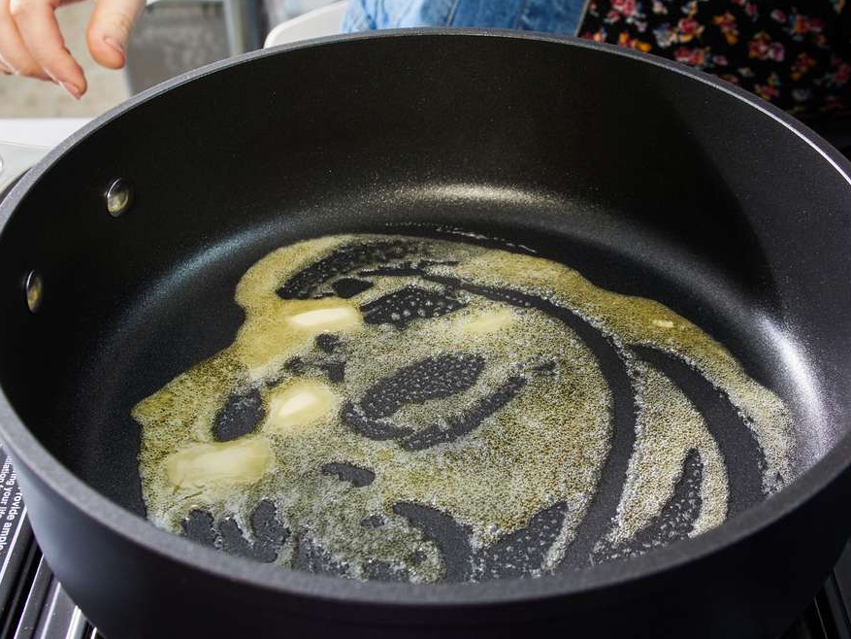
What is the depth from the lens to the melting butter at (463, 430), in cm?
53.7
